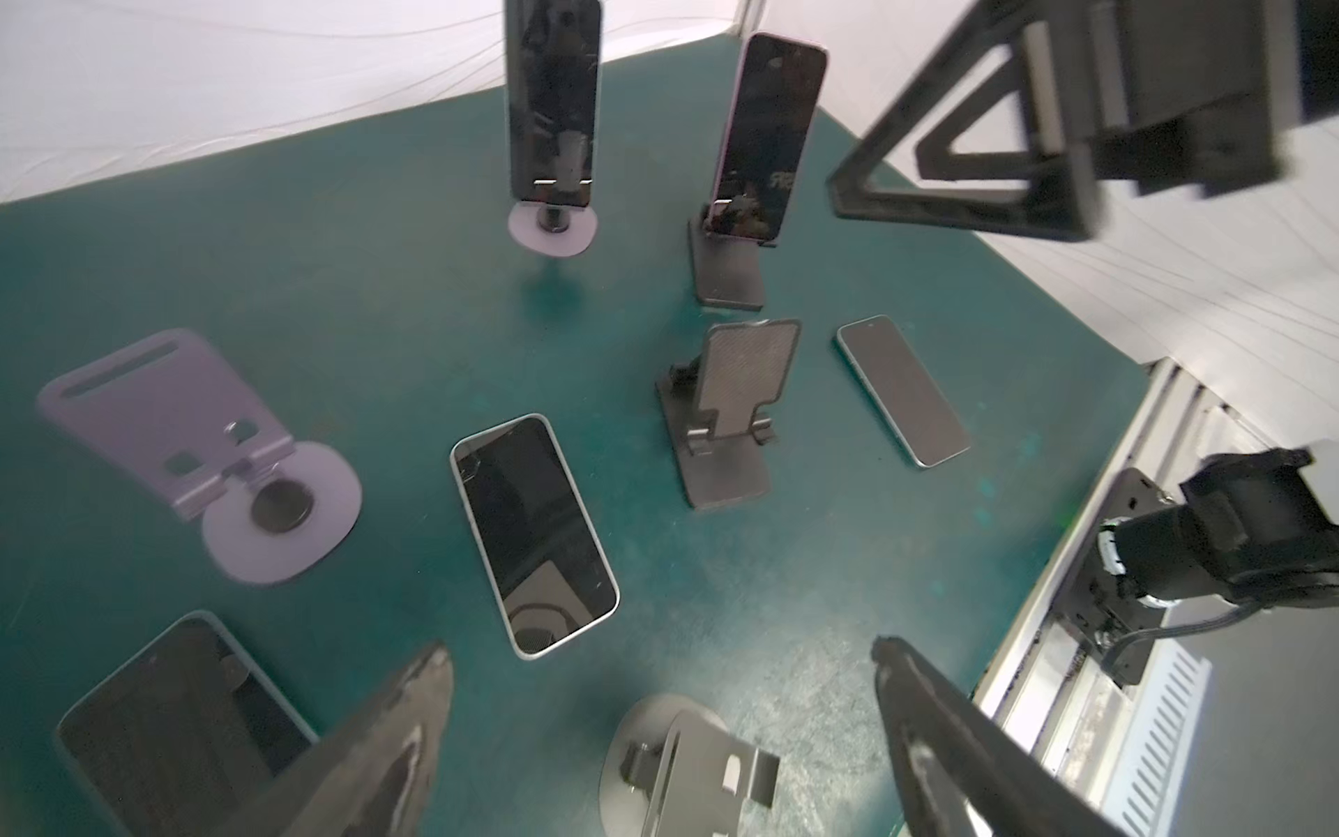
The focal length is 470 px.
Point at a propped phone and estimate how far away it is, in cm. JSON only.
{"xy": [783, 65], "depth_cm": 37.1}
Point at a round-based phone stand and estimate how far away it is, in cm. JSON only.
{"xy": [272, 530], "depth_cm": 29.5}
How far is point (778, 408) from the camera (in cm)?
42.1
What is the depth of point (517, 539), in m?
0.32
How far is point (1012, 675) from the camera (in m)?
0.35
